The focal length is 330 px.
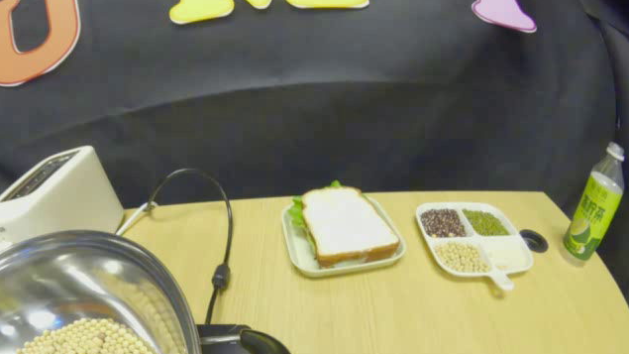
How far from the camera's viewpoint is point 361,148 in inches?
25.18

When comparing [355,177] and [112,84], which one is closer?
[112,84]

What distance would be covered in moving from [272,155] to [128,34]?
40.1 cm

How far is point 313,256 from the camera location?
393mm

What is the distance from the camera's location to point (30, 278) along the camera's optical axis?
16.9 cm

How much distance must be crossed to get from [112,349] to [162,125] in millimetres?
495

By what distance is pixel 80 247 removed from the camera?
7.25 inches

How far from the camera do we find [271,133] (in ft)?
1.98

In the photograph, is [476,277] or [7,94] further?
[7,94]

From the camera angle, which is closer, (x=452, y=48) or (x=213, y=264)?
(x=213, y=264)

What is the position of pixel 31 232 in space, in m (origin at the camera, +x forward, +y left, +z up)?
(0.251, 0.317, -0.052)

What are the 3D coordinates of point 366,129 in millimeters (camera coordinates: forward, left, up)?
(626, -106, 109)

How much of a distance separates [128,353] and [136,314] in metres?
0.03

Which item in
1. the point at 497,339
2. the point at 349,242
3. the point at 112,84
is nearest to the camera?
the point at 497,339

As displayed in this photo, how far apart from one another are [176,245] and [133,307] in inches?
10.06

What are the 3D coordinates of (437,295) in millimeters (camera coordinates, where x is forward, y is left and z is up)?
(335, -153, -144)

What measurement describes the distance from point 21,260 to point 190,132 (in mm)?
442

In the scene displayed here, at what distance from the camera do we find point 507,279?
1.075ft

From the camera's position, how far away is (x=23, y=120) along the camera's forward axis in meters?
0.45

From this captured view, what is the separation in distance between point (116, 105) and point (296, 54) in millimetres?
356

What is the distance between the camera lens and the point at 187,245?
426 mm

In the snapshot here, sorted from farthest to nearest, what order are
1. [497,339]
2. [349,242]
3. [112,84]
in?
[112,84], [349,242], [497,339]

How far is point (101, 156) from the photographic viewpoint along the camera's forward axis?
540 mm
